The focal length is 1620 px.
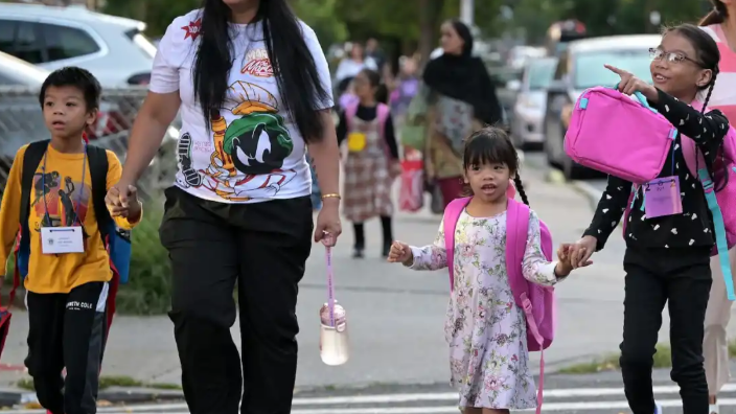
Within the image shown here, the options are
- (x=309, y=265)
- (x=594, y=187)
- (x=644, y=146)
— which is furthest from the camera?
(x=594, y=187)

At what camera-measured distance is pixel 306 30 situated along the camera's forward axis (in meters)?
5.35

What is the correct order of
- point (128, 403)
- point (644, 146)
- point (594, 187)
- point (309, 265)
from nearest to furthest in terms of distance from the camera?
point (644, 146) < point (128, 403) < point (309, 265) < point (594, 187)

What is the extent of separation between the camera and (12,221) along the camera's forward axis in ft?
19.4

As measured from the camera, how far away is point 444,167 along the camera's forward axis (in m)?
13.2

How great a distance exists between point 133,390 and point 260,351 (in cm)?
272

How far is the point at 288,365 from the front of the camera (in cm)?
538

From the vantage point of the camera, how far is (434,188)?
15.4 m

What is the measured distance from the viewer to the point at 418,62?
107ft

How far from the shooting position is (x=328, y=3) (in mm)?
41837

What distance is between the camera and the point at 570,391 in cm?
783

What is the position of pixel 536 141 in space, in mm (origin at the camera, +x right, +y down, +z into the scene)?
(3003, -1162, 28665)

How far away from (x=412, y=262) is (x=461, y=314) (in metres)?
0.23

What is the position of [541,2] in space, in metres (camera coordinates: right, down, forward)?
(3.67, -4.33, 34.13)

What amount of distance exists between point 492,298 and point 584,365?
3528 millimetres

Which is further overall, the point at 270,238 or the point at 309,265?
the point at 309,265

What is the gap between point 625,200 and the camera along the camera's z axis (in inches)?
209

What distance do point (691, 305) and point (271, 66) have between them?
1563 millimetres

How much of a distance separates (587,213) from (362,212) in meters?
4.44

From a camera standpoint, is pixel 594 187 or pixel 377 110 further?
pixel 594 187

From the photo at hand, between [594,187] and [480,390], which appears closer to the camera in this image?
[480,390]

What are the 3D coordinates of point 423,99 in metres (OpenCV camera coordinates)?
(0.46, -0.87, 13.16)

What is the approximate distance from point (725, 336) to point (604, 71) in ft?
48.9
